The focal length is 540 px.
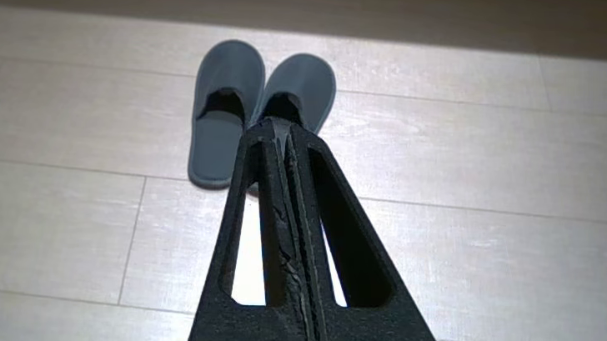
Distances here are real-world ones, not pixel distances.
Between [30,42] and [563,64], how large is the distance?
0.931 m

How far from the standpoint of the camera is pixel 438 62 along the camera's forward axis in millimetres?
963

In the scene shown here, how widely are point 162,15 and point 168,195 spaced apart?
1.191ft

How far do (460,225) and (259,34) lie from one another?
462mm

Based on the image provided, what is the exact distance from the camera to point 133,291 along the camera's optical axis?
0.703 metres

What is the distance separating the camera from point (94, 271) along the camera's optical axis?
0.709m

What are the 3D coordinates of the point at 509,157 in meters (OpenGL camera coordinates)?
(0.317, 0.022, -0.885)

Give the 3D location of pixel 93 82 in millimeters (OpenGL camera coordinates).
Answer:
(-349, 147, -858)

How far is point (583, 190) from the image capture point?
0.869 metres

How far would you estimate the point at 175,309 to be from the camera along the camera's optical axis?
700 millimetres

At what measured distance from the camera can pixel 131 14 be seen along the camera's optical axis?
937mm

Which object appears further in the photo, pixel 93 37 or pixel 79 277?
pixel 93 37

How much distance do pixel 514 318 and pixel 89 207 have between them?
60.5 centimetres

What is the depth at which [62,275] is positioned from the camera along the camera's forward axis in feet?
2.296

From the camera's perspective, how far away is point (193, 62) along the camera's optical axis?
0.902 metres

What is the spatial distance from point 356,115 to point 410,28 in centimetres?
22.4

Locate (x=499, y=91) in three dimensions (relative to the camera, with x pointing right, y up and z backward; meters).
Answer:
(0.325, 0.135, -0.948)

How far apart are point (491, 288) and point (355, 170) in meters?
0.248

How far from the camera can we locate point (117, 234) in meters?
0.739

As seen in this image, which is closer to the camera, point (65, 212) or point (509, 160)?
point (65, 212)
